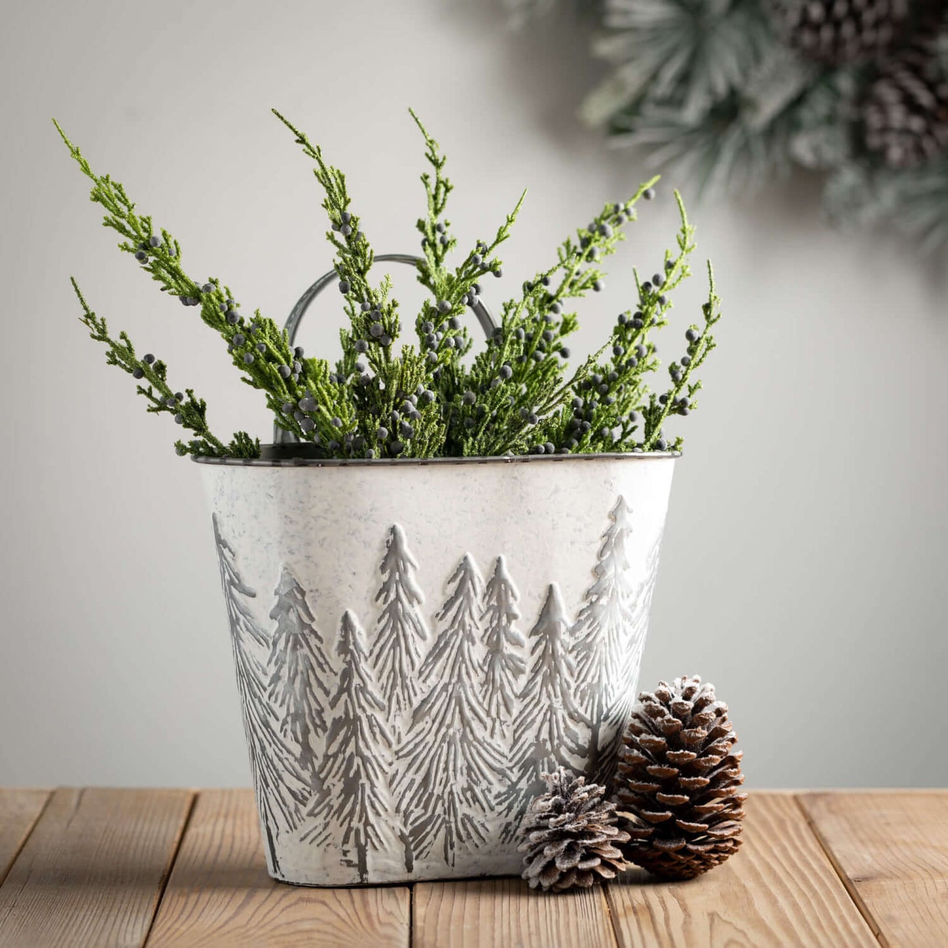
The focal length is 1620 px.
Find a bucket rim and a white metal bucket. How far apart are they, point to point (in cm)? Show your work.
Bucket rim: pixel (285, 460), depth ≈ 78.6 cm
White metal bucket: pixel (430, 647), depth ≈ 78.9 cm
Offset in the image plane ≈ 11.5 cm
Depth offset = 78.9 - 78.6 = 0.3 cm
Total distance = sqrt(offset in the image plane^2 + depth offset^2) = sqrt(11.5^2 + 0.3^2) = 11.5 cm
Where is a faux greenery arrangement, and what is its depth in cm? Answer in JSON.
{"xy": [435, 361], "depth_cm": 78.5}
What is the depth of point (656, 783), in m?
0.812
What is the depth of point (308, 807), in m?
0.807
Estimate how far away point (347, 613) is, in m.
0.781
